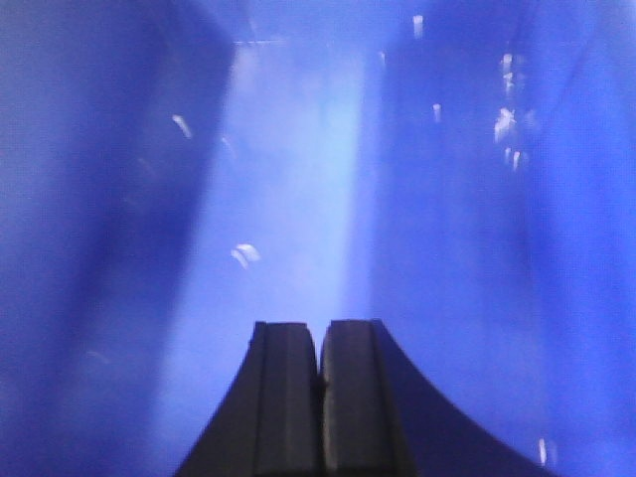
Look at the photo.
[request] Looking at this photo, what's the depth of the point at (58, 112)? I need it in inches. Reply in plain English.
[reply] The point at (58, 112) lies at roughly 12.8 inches from the camera.
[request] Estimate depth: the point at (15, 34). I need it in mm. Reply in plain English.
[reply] The z-distance from the camera to the point at (15, 34) is 288 millimetres.
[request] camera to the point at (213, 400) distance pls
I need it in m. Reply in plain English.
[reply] The point at (213, 400) has a depth from the camera of 0.318 metres.
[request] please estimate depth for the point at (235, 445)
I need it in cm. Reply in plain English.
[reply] The z-distance from the camera to the point at (235, 445) is 7.6 centimetres.
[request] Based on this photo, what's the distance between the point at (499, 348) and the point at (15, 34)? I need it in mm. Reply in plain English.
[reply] A straight line from the point at (499, 348) to the point at (15, 34) would be 347 millimetres long.
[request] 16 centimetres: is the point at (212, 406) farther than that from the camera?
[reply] Yep
